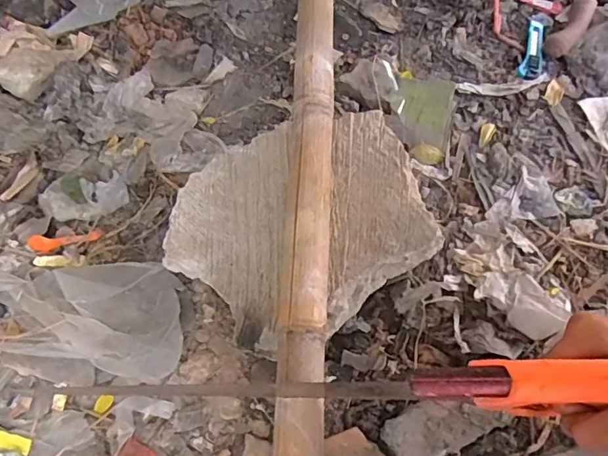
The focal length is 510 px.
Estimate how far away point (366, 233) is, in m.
0.570
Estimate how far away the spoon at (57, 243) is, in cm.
65.8
